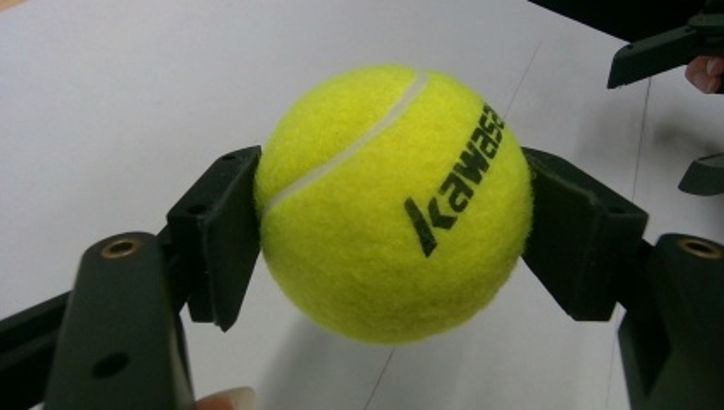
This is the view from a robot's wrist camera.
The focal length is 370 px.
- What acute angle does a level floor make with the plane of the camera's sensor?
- about 34 degrees
